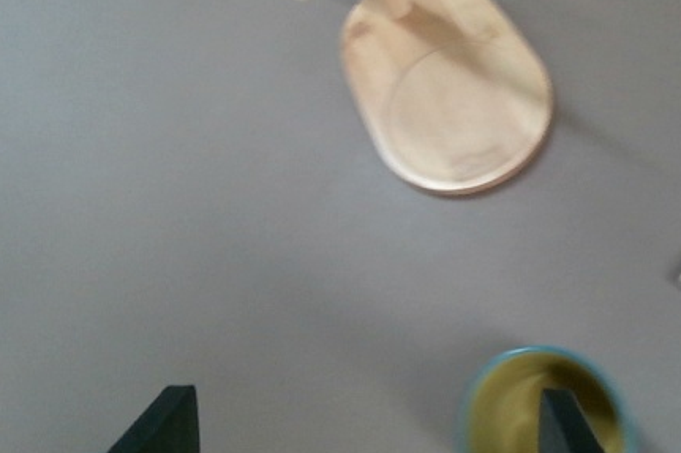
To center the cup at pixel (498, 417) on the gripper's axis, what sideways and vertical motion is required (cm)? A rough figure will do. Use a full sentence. Aligning the claw with the cup at pixel (498, 417) in the gripper's own frame takes 6 centimetres right and 7 centimetres down.
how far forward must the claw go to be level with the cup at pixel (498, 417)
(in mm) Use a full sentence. Ignoring sideways offset, the cup at pixel (498, 417) is ahead of the fingertips along the tool axis by 152 millimetres.
